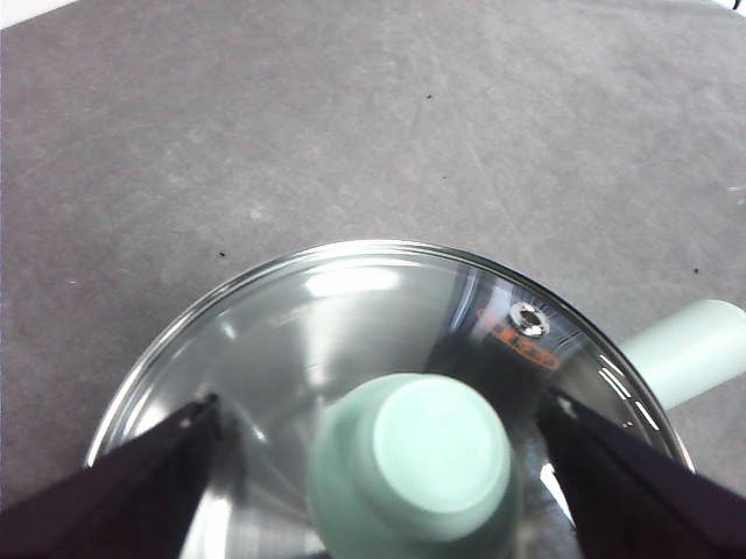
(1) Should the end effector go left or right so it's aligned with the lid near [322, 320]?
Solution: left
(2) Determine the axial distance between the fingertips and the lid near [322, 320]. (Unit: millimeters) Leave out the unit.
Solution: 38
